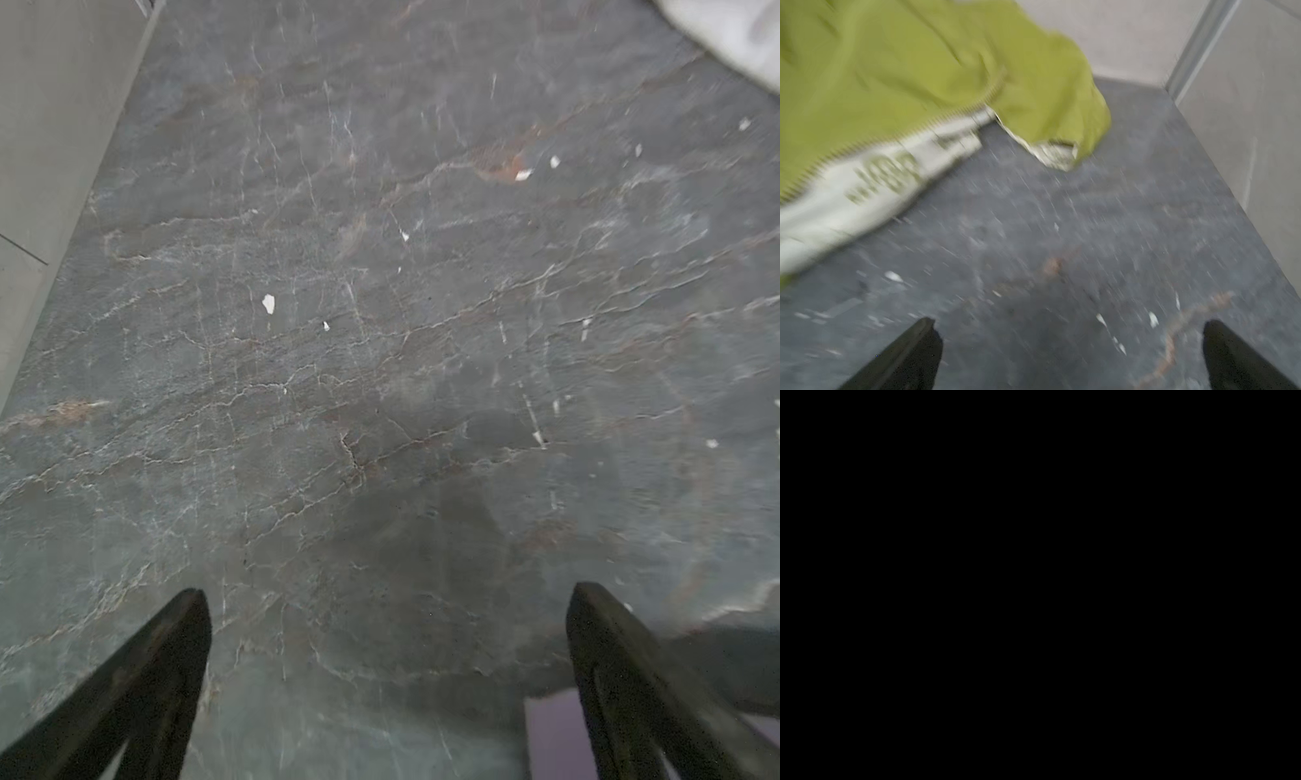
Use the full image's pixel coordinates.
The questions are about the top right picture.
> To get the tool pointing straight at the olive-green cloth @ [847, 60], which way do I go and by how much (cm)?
18.5 cm to the left, 6.6 cm up.
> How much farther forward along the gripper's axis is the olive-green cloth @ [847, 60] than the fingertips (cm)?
18.6 cm.
